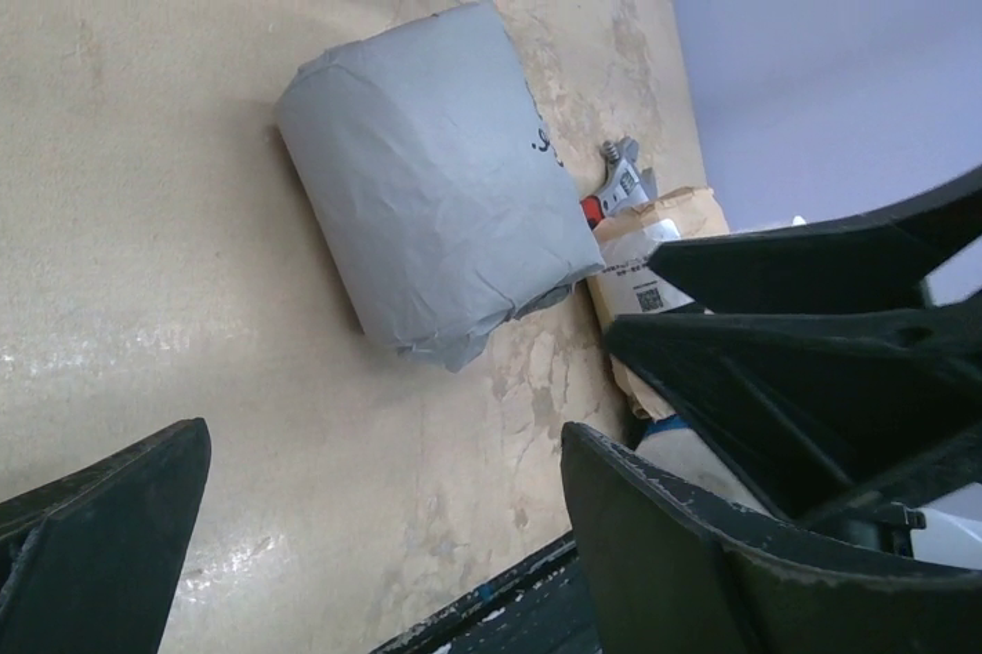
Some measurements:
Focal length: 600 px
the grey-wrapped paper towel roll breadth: 99 millimeters
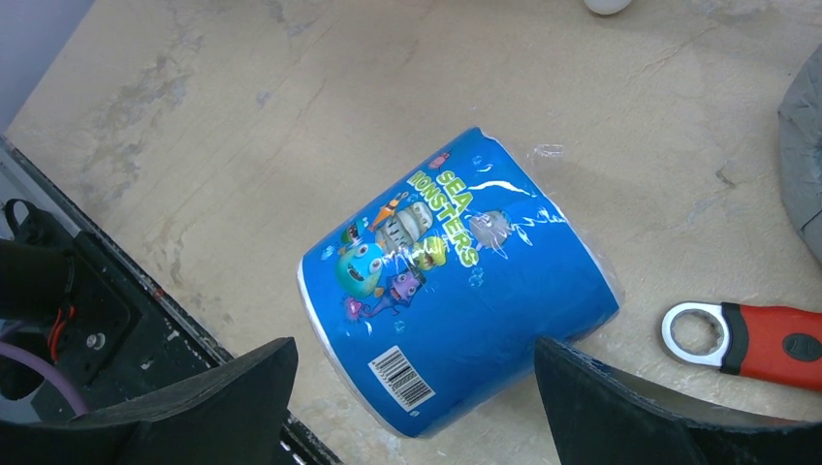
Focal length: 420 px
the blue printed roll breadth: 99 millimeters
